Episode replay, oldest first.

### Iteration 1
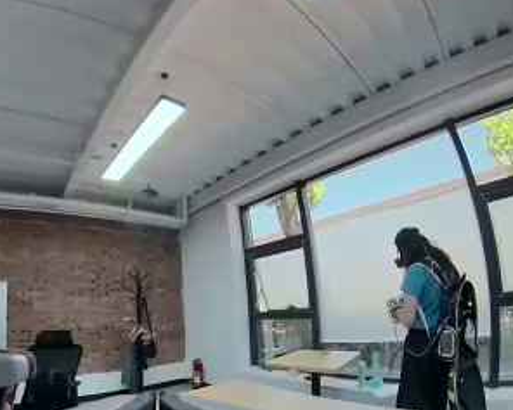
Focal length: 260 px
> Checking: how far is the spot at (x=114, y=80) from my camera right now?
Estimated at 175 centimeters.
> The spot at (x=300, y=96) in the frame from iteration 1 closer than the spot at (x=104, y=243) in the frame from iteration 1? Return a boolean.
True

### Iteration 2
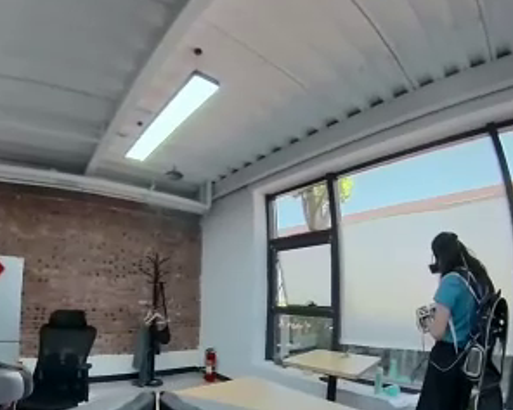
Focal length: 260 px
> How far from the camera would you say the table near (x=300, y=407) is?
Depth: 98 centimeters.

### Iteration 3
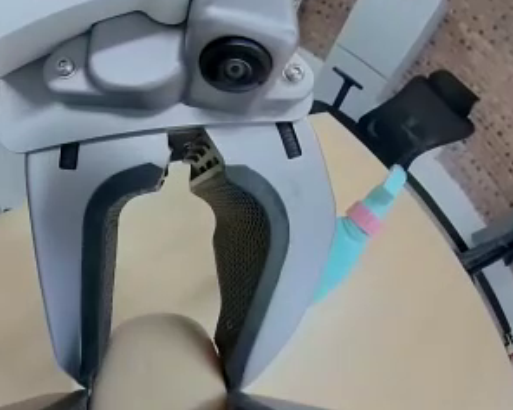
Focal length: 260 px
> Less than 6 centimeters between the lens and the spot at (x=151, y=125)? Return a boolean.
False
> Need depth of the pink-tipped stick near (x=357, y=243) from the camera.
I'd say 23 centimeters.
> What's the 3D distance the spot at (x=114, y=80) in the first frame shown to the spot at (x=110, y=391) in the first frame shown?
It comes to 356 centimeters.
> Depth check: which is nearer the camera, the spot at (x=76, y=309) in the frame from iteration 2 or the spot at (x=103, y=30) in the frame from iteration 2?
That would be the spot at (x=103, y=30) in the frame from iteration 2.
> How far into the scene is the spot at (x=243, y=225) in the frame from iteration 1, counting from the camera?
That's 374 centimeters.
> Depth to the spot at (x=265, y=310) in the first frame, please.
The spot at (x=265, y=310) in the first frame sits about 332 centimeters away.
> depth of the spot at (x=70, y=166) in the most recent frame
Its depth is about 8 centimeters.
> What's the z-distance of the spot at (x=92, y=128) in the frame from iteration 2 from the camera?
It's about 233 centimeters away.
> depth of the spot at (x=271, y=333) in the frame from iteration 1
It's 322 centimeters away.
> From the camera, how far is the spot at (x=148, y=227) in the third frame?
Maybe 31 centimeters.
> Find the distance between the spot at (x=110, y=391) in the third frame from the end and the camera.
Looks like 244 centimeters.
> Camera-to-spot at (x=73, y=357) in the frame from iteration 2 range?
147 centimeters or so.
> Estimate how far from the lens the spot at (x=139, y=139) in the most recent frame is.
It's roughly 9 centimeters from the lens.
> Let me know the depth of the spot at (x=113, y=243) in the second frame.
It's roughly 303 centimeters from the lens.
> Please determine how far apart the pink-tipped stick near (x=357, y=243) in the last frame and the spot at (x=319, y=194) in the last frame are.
Approximately 14 centimeters.
